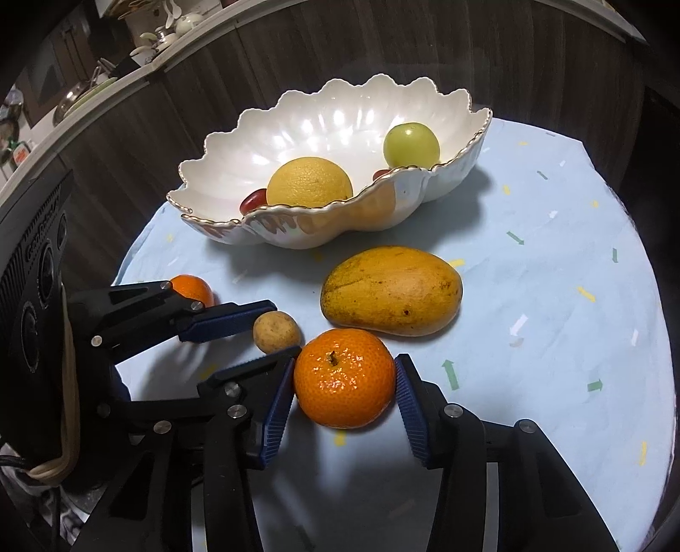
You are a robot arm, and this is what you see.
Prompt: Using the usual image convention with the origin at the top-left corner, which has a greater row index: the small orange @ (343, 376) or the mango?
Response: the small orange

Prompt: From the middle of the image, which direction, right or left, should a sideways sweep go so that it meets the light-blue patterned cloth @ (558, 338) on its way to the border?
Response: right

